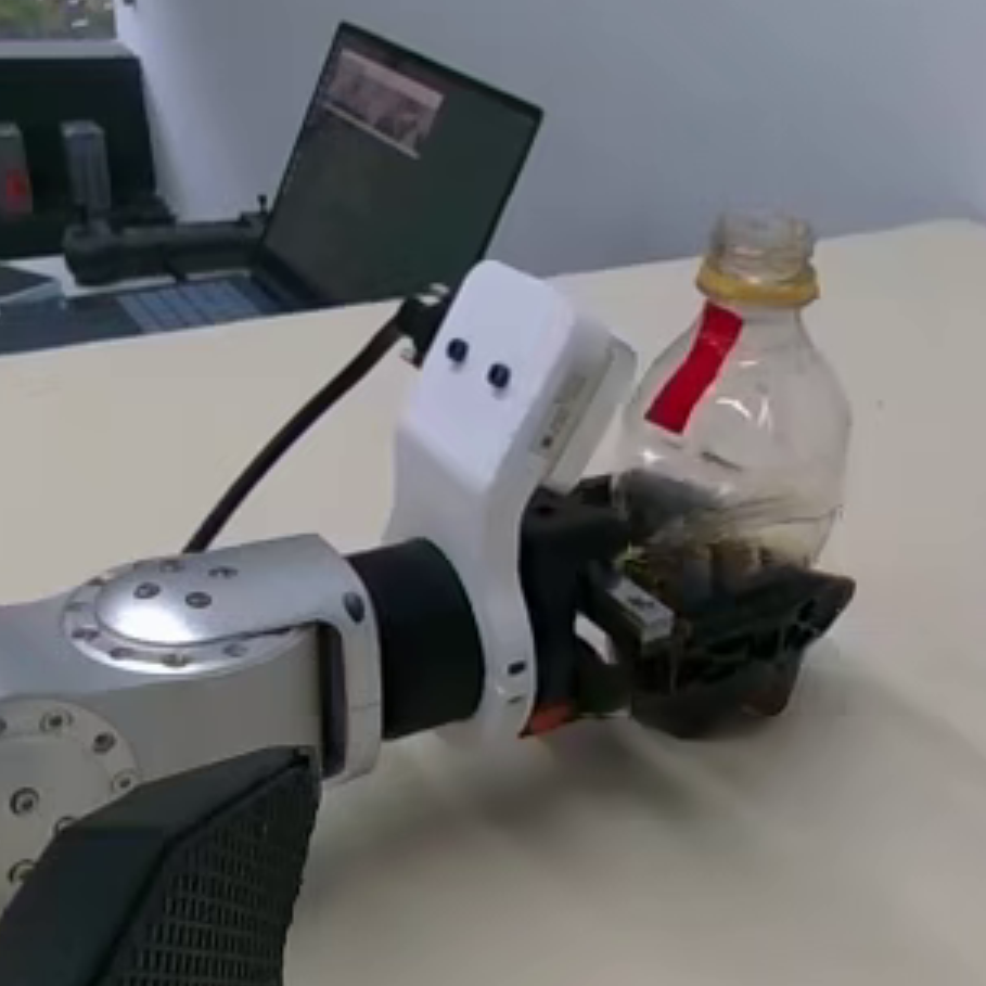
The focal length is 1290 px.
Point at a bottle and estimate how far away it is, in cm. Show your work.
Location: (730, 486)
Endpoints: (716, 598), (758, 216)
Apparent span = sqrt((758 - 716)^2 + (598 - 216)^2) = 384 px
Actual span: about 10.7 cm
Depth = focal length * actual span / apparent span = 1290 * 10.7 / 384 = 35.9 cm
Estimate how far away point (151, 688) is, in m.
0.27
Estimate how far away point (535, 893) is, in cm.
35.8
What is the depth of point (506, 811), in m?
0.38
